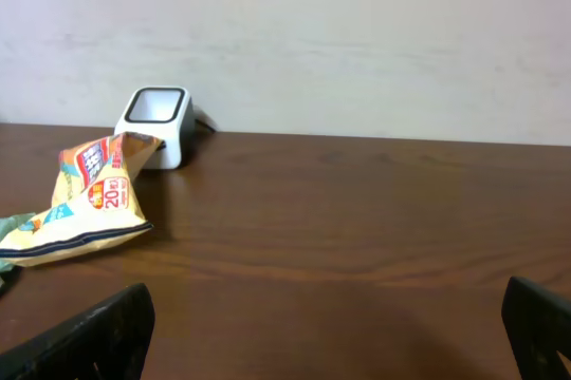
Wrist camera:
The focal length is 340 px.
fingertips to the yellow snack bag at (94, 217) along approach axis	19.2 cm
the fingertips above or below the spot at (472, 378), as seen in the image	above
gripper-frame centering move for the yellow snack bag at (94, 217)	left by 20.5 cm and down by 7.9 cm
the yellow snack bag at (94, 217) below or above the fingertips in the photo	above
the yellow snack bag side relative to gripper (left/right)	left
